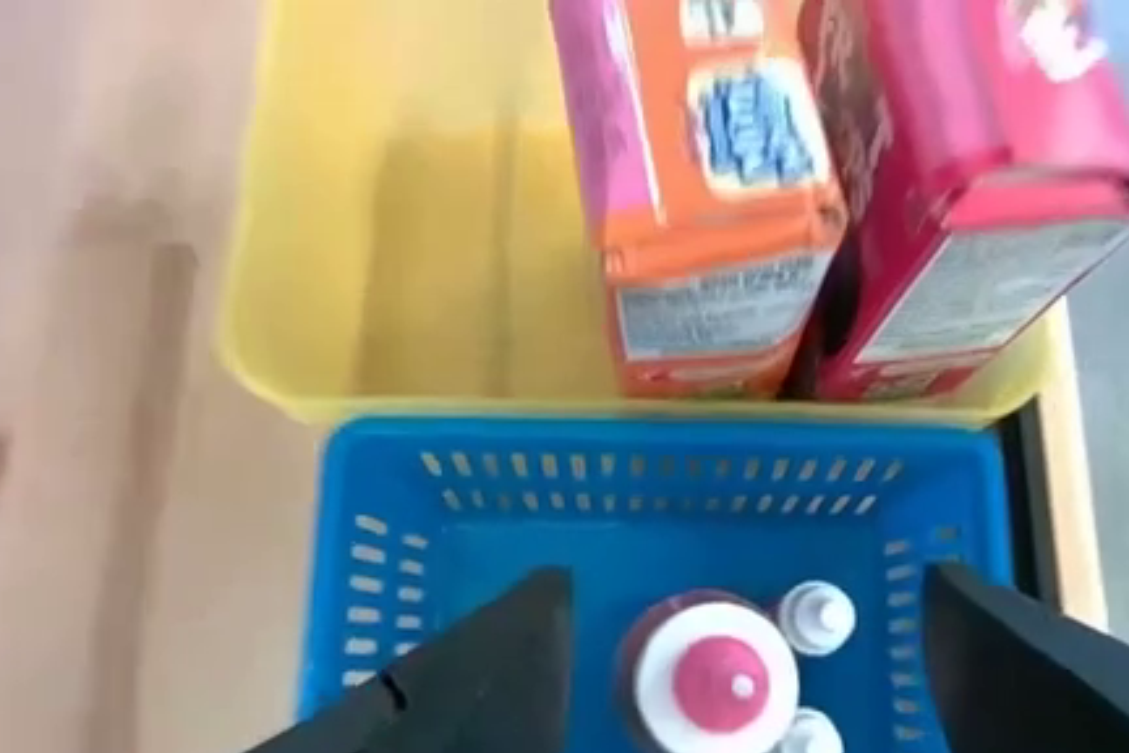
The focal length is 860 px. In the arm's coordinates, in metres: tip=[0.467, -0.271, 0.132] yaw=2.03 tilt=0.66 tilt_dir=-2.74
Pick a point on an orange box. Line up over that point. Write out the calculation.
Orange box: pixel (717, 213)
Spot straight below the gripper: (742, 638)
Offset right in the picture ≈ -0.006 m
Offset up in the picture ≈ 0.062 m
Picture right, in the arm's axes = (cos(yaw), sin(yaw)) = (cos(2.03), sin(2.03)) = (-0.443, 0.896)
Picture up, in the arm's axes = (-sin(yaw), cos(yaw)) = (-0.896, -0.443)
Move = offset right * picture right + offset up * picture up = -0.006 * (-0.443, 0.896) + 0.062 * (-0.896, -0.443) = (-0.053, -0.033) m
New position = tip + move = (0.467, -0.271) + (-0.053, -0.033) = (0.414, -0.304) m
Distance to move = sqrt((-0.053)^2 + (-0.033)^2) = 0.062 m
Lined up before the move (within 0.02 m)? 0.062 >= 0.02, so no
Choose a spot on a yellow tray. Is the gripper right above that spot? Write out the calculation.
Yellow tray: pixel (414, 301)
Spot straight below the gripper: (742, 638)
Offset right in the picture ≈ -0.087 m
Offset up in the picture ≈ 0.109 m
Picture right, in the arm's axes = (cos(yaw), sin(yaw)) = (cos(2.03), sin(2.03)) = (-0.443, 0.896)
Picture up, in the arm's axes = (-sin(yaw), cos(yaw)) = (-0.896, -0.443)
Move = offset right * picture right + offset up * picture up = -0.087 * (-0.443, 0.896) + 0.109 * (-0.896, -0.443) = (-0.059, -0.126) m
New position = tip + move = (0.467, -0.271) + (-0.059, -0.126) = (0.408, -0.397) m
Distance to move = sqrt((-0.059)^2 + (-0.126)^2) = 0.139 m
Lined up (within 0.02 m)? 0.139 >= 0.02, so no
